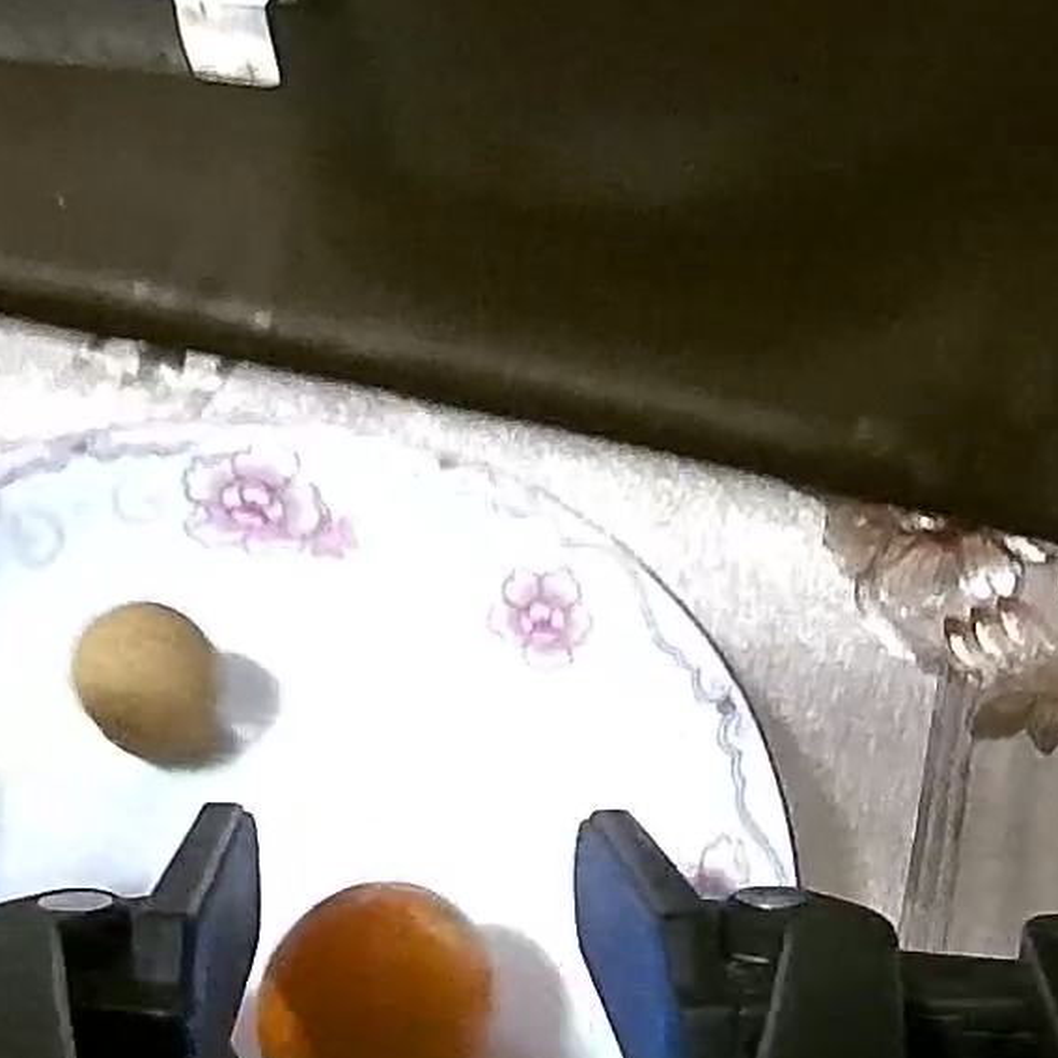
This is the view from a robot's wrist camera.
Q: If your eyes travel down the frame, which of the small brown round fruit located at [148, 678] or the orange located at [379, 1006] is the final one they meet?
A: the orange
Q: The gripper is over the small brown round fruit located at [148, 678] and must go to the orange located at [379, 1006]. Which way across the image should it move, right or left?
A: right
Q: If the image were cropped to keep only x >= width / 2, would the small brown round fruit located at [148, 678] be cut out?
A: yes
